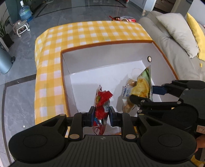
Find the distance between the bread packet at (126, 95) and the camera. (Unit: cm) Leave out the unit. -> 19.8
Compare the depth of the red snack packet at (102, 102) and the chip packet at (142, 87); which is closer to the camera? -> red snack packet
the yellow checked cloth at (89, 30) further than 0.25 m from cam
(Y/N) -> Y.
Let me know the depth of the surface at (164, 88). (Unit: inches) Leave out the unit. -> 6.3
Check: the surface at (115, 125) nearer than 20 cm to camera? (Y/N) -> Y.
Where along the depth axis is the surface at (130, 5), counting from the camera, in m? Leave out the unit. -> 1.759
